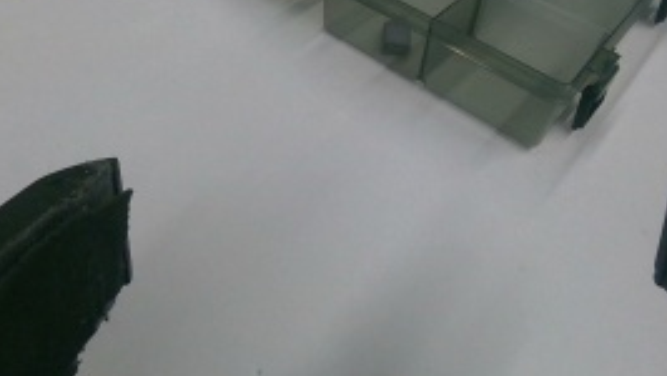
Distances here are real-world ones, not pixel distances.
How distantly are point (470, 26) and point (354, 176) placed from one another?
0.106 m

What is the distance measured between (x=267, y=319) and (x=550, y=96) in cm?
14.0

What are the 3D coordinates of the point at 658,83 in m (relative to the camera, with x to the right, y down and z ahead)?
(0.173, -0.055, 0.282)

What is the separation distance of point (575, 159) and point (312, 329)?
144 millimetres

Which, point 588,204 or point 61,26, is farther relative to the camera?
point 61,26

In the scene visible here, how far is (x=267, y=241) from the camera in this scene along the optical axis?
0.702 feet

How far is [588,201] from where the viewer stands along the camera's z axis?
0.234m

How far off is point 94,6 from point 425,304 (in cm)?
23.5

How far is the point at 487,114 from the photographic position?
0.818 ft

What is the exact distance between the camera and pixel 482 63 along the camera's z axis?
0.741ft

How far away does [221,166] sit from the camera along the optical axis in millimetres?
233

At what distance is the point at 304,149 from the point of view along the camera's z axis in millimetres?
241

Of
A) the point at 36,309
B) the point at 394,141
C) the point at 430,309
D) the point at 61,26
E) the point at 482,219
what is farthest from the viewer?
the point at 61,26

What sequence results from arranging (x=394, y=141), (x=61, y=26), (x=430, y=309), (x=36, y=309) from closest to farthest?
(x=36, y=309) < (x=430, y=309) < (x=394, y=141) < (x=61, y=26)

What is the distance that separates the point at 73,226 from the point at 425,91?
0.709 ft

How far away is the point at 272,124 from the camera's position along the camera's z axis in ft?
0.818

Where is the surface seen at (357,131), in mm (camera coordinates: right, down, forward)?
(11, -26, 250)

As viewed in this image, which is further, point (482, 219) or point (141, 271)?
point (482, 219)

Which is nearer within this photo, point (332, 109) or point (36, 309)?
point (36, 309)

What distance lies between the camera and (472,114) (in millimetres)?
256

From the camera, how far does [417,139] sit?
0.249 metres

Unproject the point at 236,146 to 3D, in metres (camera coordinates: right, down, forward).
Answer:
(-0.042, -0.019, 0.240)

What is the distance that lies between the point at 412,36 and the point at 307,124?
6.3 cm
